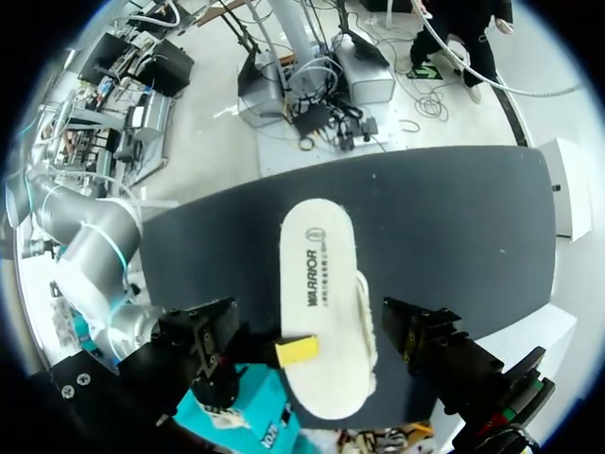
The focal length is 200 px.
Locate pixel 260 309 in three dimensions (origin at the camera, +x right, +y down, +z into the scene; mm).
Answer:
(-100, 149, 366)

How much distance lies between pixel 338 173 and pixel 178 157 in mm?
1615

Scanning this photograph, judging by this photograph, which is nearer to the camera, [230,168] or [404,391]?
[404,391]

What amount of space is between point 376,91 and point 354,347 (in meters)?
1.04

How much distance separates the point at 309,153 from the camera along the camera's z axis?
0.98 m

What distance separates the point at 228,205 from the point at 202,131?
4.375 feet

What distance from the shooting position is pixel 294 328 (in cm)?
16.8

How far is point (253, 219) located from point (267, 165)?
2.552 ft

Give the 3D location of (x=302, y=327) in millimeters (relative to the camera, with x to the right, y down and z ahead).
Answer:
(-8, 85, 168)

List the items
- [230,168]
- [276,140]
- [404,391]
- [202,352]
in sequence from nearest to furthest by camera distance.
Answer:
[202,352]
[404,391]
[276,140]
[230,168]

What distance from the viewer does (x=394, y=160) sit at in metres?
0.29

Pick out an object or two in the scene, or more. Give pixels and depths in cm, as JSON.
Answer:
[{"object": "insole", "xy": [317, 275], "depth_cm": 17.1}]

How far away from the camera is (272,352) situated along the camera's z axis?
150 mm

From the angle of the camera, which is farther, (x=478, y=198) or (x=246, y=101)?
(x=246, y=101)

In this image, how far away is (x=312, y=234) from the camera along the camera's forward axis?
0.568 feet

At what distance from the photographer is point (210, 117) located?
122.1 cm

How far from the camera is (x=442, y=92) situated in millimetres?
847

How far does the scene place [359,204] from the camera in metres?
0.31
